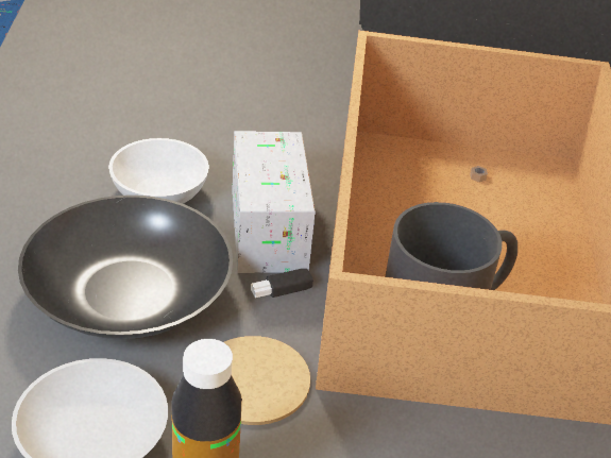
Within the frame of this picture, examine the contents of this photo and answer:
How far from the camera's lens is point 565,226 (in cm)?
94.2

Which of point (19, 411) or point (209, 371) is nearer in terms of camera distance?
point (209, 371)

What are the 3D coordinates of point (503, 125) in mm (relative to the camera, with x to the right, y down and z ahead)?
(213, -111, 1020)

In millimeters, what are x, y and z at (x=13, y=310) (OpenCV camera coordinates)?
(-241, 68, 801)

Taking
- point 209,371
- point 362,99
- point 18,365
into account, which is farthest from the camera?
point 362,99

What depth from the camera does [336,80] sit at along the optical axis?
1.129m

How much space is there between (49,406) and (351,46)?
0.649 m

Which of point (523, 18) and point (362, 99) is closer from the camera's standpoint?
point (362, 99)

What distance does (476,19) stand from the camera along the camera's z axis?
1.134 m

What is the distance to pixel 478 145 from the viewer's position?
103.8cm

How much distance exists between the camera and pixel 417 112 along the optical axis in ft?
3.346

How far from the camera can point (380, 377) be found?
743 millimetres

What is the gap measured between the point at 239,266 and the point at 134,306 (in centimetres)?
10.0

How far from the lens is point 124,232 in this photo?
0.866 m

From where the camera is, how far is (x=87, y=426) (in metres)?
0.711

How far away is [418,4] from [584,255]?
0.413 m

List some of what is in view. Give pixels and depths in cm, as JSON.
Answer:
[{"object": "laptop", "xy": [528, 14], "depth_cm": 109.4}, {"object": "box", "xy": [271, 202], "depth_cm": 82.4}, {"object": "bowl", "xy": [159, 169], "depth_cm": 95.2}, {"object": "coaster", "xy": [268, 378], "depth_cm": 75.9}]

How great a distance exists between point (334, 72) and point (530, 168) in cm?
27.2
